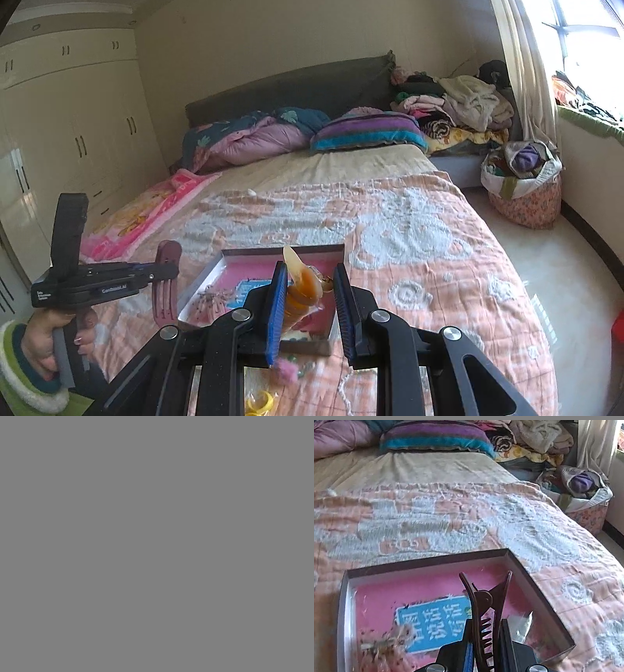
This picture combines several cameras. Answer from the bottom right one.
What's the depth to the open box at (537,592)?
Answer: 35.0 cm
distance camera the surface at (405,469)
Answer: 86.5 cm
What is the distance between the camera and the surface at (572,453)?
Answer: 165.5 cm
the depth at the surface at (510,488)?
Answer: 77.0 cm
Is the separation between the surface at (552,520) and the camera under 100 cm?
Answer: Yes
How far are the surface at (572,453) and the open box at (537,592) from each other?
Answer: 173.9 cm
